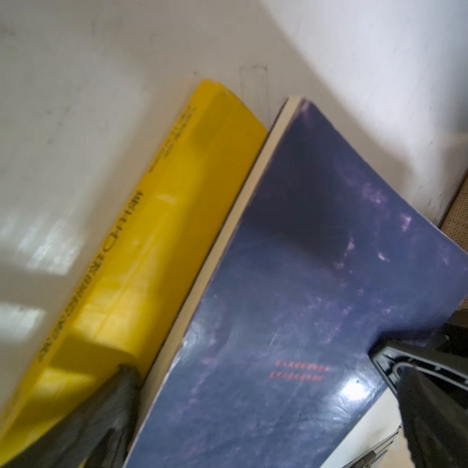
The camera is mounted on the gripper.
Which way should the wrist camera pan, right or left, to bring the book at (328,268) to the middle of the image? right
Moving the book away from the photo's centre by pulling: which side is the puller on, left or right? right
